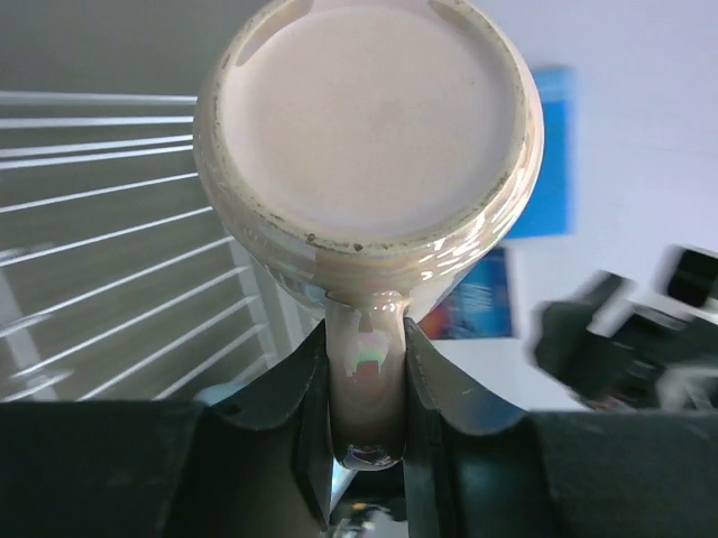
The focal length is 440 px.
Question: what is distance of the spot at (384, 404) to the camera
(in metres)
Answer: Somewhere near 0.110 metres.

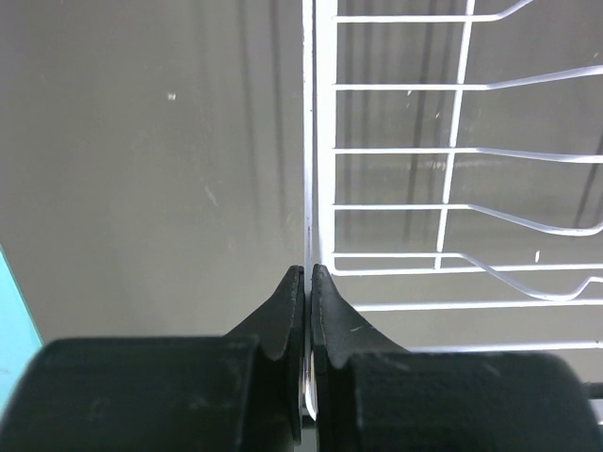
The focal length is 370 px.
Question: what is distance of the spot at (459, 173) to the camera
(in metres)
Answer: Somewhere near 0.220 metres.

